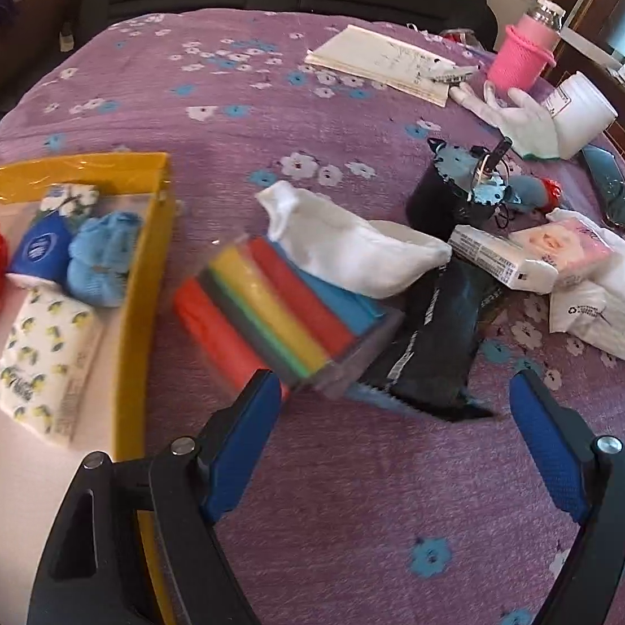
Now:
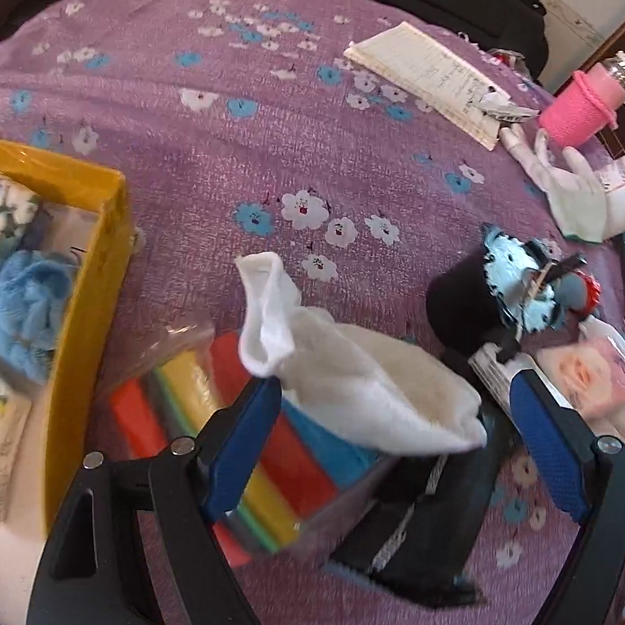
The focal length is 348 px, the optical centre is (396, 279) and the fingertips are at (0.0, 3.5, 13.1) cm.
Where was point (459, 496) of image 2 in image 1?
[452, 323]
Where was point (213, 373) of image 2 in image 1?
[253, 258]
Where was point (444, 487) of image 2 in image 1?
[438, 315]
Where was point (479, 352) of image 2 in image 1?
[452, 233]
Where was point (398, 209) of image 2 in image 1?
[371, 157]
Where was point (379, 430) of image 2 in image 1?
[369, 264]
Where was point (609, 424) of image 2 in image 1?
[591, 283]
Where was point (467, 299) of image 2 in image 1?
[431, 196]
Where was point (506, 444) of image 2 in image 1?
[490, 292]
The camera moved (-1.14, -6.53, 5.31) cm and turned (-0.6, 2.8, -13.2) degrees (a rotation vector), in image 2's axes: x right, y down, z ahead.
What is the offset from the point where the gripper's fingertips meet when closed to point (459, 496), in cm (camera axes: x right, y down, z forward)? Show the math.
In image 1: (452, 323)
Lens distortion: too large to triangulate
Depth: about 11.8 cm
Right of the camera: about 2.5 cm
Down from the camera: about 8.7 cm
From the fingertips = (right, down, depth) - fingertips = (2.5, 8.7, 11.8) - (0.0, 3.5, 13.1) = (2.5, 5.2, -1.3) cm
Between the fingers? no
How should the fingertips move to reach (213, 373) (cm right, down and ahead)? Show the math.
In image 1: (253, 258)
Lens distortion: too large to triangulate
Depth: about 11.2 cm
Right of the camera: about -6.7 cm
Down from the camera: about 3.5 cm
From the fingertips = (right, down, depth) - fingertips = (-6.7, 3.5, 11.2) - (0.0, 3.5, 13.1) = (-6.7, 0.0, -1.9) cm
Between the fingers? no
